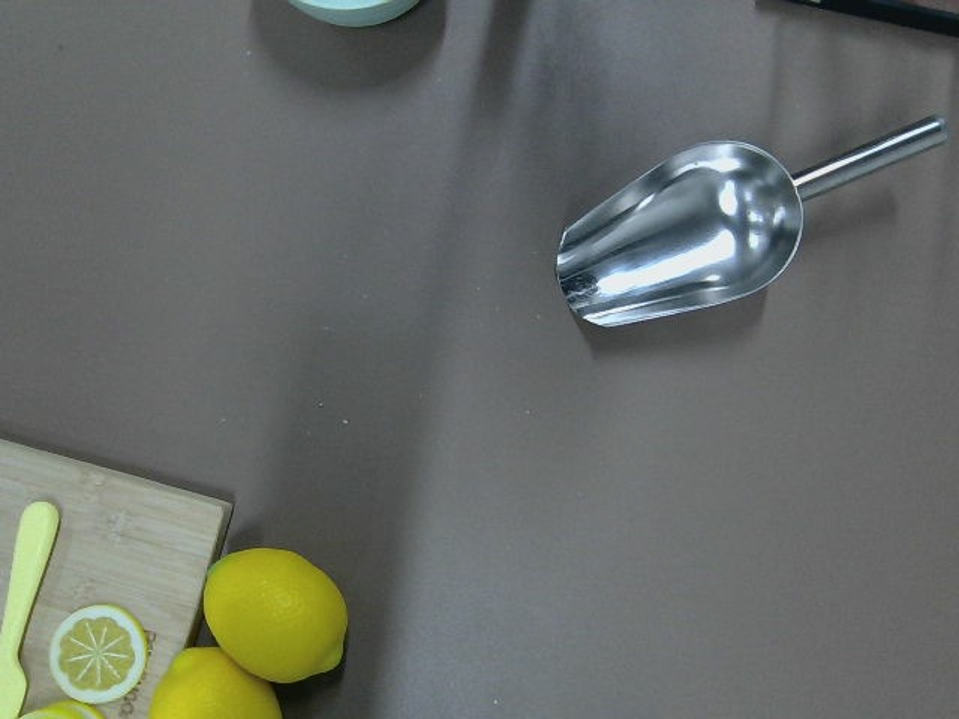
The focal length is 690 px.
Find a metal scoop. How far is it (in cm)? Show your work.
Location: (684, 234)
Opposite edges: (724, 140), (782, 272)
Size in the image = √((782 - 724)² + (272 - 140)²) = 144 px
Physical size ≈ 8.8 cm
Distance = focal length · physical size / size in the image = 690 · 8.8 / 144 = 42.2 cm
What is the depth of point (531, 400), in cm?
44.8
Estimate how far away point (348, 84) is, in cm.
47.1
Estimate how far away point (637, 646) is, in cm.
43.3
